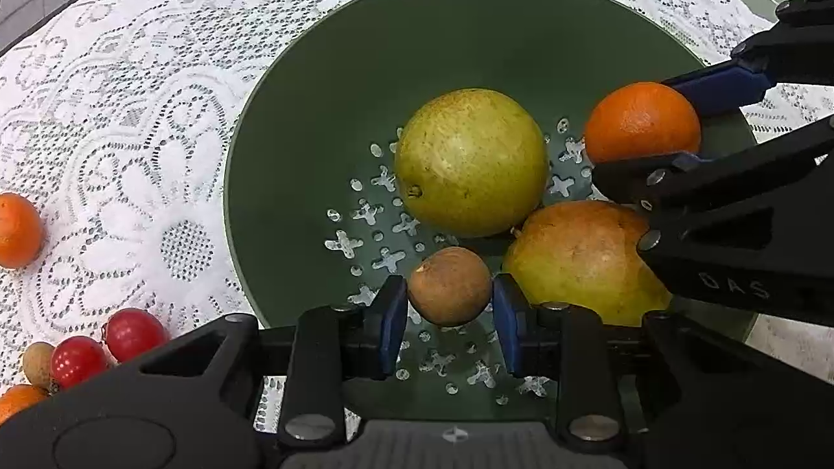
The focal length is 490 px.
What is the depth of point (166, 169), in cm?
24.0
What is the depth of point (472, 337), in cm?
20.3
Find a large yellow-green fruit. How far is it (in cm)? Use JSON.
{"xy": [471, 163], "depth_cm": 18.0}
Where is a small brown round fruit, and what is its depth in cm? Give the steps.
Location: (450, 287)
Endpoints: (421, 316), (481, 259)
Size in the image = √((481 − 421)² + (316 − 259)²) = 83 px
Physical size ≈ 2.6 cm
Distance from the camera = focal length × physical size / size in the image = 490 × 2.6 / 83 = 15.3 cm
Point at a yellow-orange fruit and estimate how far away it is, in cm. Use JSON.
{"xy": [575, 256], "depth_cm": 16.6}
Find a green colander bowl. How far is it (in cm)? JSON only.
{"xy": [322, 50], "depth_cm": 18.9}
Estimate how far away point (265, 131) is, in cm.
16.9
